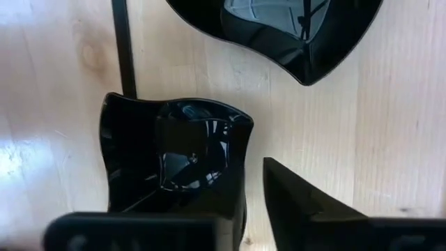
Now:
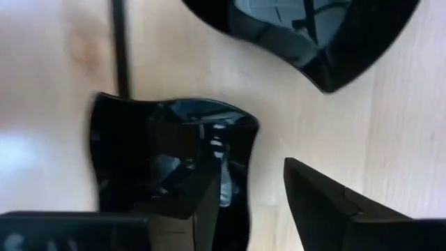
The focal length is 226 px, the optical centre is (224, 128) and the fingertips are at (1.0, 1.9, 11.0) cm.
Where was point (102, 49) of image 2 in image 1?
[109, 56]
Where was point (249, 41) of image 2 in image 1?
[241, 44]
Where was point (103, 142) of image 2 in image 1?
[114, 140]
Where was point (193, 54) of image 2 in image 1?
[190, 57]
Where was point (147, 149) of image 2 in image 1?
[155, 145]
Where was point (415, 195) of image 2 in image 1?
[404, 185]
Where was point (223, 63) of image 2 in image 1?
[218, 64]
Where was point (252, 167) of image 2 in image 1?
[248, 160]
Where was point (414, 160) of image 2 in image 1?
[402, 149]
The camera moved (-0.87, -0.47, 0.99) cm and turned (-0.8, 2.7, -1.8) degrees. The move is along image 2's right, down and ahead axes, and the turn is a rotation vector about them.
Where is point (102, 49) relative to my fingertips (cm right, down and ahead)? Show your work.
Match in image 1: (109, 56)
Lens distortion: small
Without the rotation = (109, 56) rotated by (0.8, -2.7, 1.8) degrees = (97, 47)
Parallax in x = 97 − 102 = -5 px, too small to triangulate
Depth ≈ 14.1 cm
Right of the camera = (x − centre x) × depth ÷ focal length = (102 − 224) × 14.1 ÷ 226 = -7.6 cm
Down from the camera = (y − centre y) × depth ÷ focal length = (49 − 128) × 14.1 ÷ 226 = -4.9 cm
From the fingertips = (right, down, depth) − fingertips = (-7.6, -4.9, 14.1) − (1.0, 1.9, 11.0) = (-8.6, -6.8, 3.1) cm
Would closing now pinch that exact spot? no
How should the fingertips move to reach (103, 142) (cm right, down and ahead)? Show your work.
Match in image 1: (114, 140)
Lens distortion: small
Without the rotation = (114, 140) rotated by (0.8, -2.7, 1.8) degrees = (100, 133)
Parallax in y = 133 − 142 = -9 px, too small to triangulate
Depth ≈ 14.9 cm
Right of the camera = (x − centre x) × depth ÷ focal length = (103 − 224) × 14.9 ÷ 226 = -8.0 cm
Down from the camera = (y − centre y) × depth ÷ focal length = (142 − 128) × 14.9 ÷ 226 = 0.9 cm
From the fingertips = (right, down, depth) − fingertips = (-8.0, 0.9, 14.9) − (1.0, 1.9, 11.0) = (-9.0, -1.0, 3.9) cm
Would closing now pinch that exact spot? no
